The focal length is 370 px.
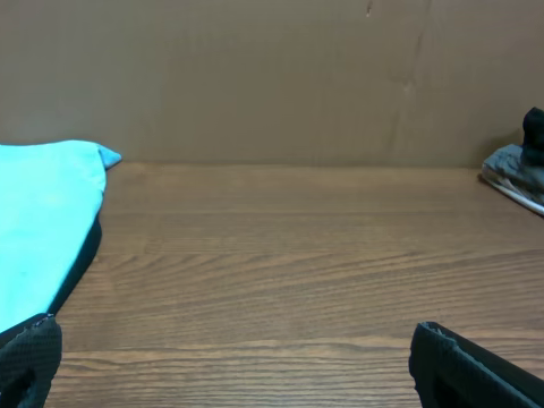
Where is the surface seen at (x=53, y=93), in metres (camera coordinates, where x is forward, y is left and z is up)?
(0.517, 0.324, 0.164)

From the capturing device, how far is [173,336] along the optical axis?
11.81 inches

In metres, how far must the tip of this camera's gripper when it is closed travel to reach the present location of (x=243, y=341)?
0.225

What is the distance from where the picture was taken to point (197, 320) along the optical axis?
1.044ft

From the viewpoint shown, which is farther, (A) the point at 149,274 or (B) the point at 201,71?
(B) the point at 201,71

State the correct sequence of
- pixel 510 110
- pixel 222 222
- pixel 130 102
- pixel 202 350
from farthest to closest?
pixel 510 110 → pixel 130 102 → pixel 222 222 → pixel 202 350

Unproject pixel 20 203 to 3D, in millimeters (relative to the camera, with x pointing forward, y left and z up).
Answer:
(401, 292, 1)

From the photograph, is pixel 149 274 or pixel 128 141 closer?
pixel 149 274

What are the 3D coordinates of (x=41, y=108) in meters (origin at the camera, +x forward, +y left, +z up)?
(0.522, 0.347, 0.144)

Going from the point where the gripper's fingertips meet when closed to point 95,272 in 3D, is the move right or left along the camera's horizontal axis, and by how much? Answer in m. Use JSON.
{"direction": "left", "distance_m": 0.166}

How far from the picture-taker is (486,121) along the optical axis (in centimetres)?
70.5

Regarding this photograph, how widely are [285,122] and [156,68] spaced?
0.722ft

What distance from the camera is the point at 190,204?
492mm

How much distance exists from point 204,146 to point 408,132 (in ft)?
1.194

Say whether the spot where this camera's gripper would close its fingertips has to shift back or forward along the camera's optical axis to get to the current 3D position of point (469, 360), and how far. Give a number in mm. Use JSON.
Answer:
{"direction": "back", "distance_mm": 19}

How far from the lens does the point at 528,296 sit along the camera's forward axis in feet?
1.337

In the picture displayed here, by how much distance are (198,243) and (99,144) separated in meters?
0.280

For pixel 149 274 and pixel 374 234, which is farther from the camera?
pixel 374 234

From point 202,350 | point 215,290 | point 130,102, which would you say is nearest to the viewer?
point 202,350

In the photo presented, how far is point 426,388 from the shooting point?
0.302 ft

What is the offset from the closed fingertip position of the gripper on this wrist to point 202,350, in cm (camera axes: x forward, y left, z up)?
(19.6, 4.6, -8.4)

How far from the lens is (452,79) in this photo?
0.649 metres

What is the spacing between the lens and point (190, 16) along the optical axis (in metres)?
0.510

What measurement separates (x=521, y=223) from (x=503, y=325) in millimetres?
247

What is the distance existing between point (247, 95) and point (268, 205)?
0.190 m

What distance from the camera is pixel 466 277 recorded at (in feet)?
1.390

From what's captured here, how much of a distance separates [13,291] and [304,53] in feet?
1.618
